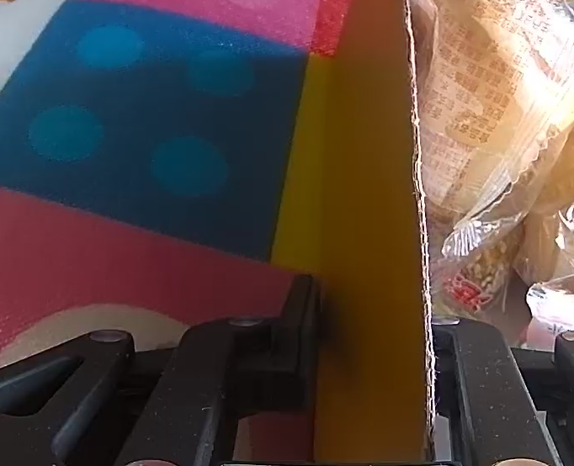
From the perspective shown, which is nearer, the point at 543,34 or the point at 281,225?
the point at 543,34

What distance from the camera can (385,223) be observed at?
110 millimetres

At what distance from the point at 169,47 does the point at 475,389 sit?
17.7 centimetres

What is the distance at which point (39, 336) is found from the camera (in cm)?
14.6

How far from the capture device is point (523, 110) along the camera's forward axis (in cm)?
13.3

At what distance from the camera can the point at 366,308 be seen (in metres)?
0.110

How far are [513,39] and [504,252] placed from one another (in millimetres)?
51

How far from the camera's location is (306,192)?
0.193 meters

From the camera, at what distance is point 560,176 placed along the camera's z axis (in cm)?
14.4

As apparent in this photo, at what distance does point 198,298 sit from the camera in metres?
0.164

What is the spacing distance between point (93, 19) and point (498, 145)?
160 mm

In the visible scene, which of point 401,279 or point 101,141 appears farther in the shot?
point 101,141

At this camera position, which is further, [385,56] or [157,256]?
[157,256]

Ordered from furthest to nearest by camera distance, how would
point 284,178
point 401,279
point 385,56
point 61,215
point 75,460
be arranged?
point 284,178 → point 61,215 → point 385,56 → point 401,279 → point 75,460

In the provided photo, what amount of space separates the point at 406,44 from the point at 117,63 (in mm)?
121

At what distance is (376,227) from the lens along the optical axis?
11.5 cm

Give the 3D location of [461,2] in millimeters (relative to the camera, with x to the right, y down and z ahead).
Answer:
(42, -54, 138)

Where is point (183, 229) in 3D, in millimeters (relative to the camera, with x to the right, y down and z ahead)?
(-29, -1, 175)

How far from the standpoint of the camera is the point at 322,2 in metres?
0.252

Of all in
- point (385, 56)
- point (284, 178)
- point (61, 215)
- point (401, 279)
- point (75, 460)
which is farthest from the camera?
point (284, 178)

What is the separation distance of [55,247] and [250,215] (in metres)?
0.057

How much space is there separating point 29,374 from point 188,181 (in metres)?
0.110

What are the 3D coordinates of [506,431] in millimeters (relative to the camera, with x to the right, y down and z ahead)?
(24, 24, 67)
